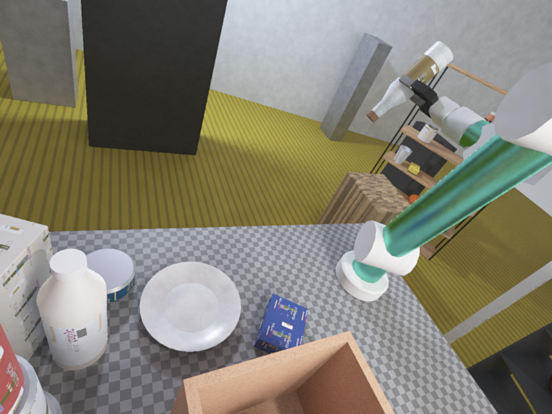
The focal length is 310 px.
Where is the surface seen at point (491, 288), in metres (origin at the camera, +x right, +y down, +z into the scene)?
(1.497, 0.568, 2.119)

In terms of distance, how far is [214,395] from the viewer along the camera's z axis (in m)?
0.313

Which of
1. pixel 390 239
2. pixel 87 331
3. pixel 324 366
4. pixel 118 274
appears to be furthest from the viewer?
pixel 390 239

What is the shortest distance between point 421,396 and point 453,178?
38.2cm

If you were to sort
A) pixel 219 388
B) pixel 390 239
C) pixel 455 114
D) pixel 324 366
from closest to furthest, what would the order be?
pixel 219 388 < pixel 324 366 < pixel 390 239 < pixel 455 114

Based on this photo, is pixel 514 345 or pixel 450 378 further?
pixel 514 345

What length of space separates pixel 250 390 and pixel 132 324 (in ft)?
0.710

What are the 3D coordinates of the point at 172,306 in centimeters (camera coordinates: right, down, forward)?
(-16.7, 16.1, 49.5)

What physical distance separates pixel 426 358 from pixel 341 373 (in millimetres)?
320

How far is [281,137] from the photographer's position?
272.4cm

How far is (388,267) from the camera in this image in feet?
1.947

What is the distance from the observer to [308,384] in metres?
0.434

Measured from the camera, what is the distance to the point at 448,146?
2095 mm

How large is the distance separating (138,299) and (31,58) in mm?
2021

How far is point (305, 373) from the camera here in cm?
40.3

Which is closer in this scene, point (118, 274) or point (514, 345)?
point (118, 274)

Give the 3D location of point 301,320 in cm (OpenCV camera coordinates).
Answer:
(4.5, 19.6, 52.6)

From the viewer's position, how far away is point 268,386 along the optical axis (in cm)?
37.3

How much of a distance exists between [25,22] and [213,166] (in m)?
1.250

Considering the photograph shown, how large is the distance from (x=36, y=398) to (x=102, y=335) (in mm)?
157

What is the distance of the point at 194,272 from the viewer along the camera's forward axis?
545mm

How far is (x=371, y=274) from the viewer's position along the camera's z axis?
2.053 feet
